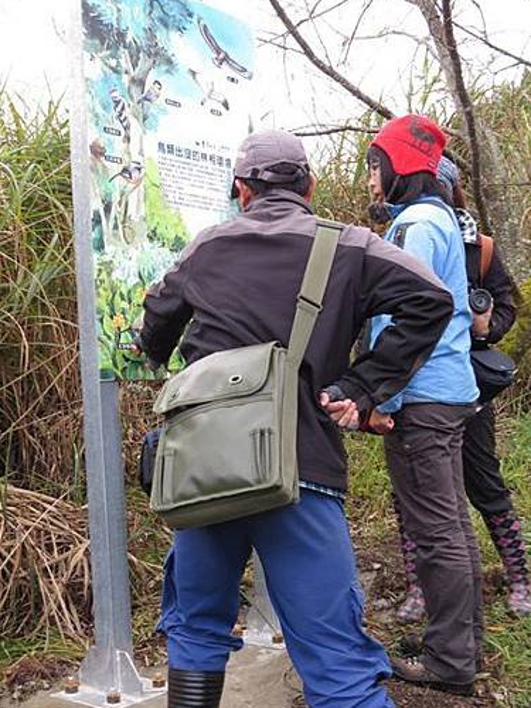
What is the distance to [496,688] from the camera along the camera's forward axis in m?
3.79

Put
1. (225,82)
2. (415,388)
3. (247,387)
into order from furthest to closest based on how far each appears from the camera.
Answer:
(225,82) → (415,388) → (247,387)

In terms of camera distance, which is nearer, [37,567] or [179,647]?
[179,647]

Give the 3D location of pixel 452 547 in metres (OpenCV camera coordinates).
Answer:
(0.65, 0.67, 3.57)

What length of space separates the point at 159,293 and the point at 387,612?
7.47ft

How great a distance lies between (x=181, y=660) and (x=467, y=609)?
4.14 ft

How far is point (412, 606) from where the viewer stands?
439 cm

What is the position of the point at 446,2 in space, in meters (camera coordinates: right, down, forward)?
(0.73, -1.42, 4.19)

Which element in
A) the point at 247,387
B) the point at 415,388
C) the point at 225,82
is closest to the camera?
the point at 247,387

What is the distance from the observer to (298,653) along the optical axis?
261 centimetres

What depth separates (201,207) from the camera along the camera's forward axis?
159 inches

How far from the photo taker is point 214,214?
410cm

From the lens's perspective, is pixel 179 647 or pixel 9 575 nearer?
pixel 179 647

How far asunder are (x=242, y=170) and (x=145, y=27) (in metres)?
1.19

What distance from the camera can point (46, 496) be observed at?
431 cm

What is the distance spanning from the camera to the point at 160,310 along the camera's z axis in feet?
9.52

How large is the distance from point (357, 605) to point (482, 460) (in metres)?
1.75

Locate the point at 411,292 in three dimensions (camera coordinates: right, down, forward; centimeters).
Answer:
(39, -16, 275)

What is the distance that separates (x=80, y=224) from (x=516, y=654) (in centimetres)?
233

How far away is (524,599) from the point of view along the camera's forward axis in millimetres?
4311

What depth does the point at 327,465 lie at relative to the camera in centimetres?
265

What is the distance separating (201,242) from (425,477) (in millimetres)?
1295

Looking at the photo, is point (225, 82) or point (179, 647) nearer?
point (179, 647)
